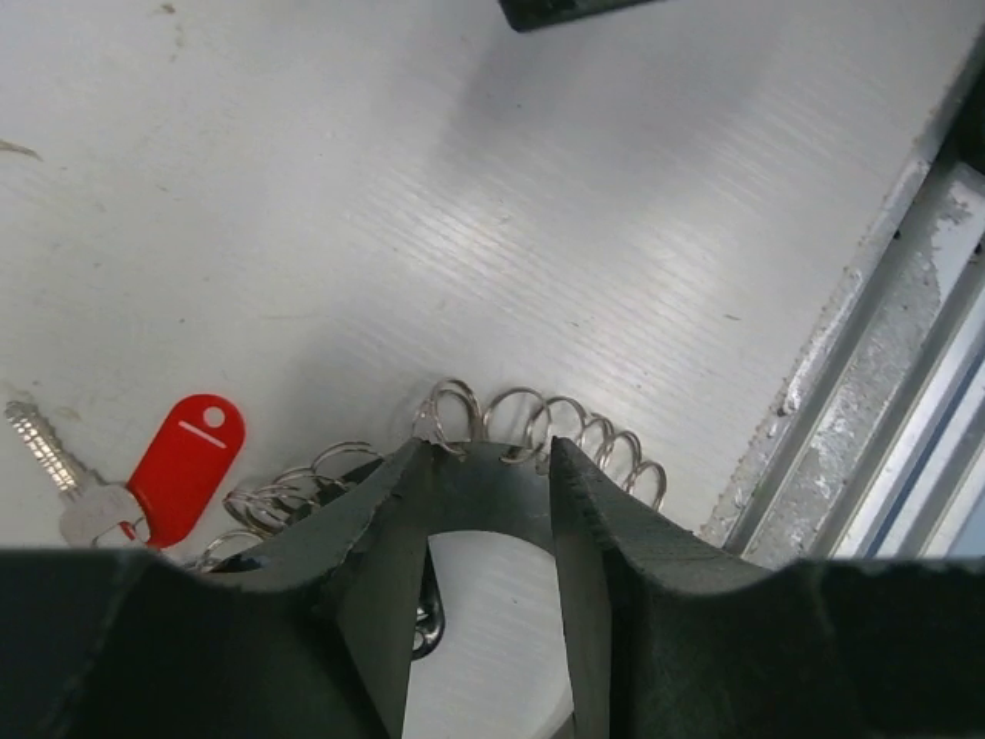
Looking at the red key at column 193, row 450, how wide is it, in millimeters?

Approximately 22 mm.

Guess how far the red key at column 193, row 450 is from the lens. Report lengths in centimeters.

Approximately 17.4 cm.

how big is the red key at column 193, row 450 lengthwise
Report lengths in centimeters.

Approximately 4.3 cm.

